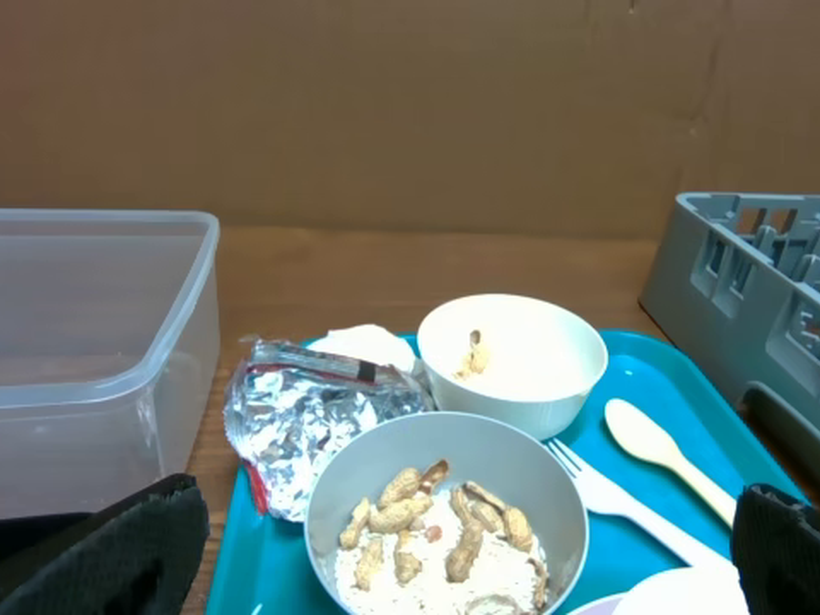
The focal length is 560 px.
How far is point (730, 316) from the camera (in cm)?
39.8
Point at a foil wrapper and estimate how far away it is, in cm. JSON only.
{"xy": [308, 398], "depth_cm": 29.0}
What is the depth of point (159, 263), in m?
0.360
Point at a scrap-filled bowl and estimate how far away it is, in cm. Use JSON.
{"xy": [494, 458], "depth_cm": 28.5}
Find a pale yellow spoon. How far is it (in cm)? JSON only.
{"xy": [638, 434], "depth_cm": 34.0}
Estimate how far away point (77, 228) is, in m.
0.343
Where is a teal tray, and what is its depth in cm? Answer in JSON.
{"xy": [267, 579], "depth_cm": 25.0}
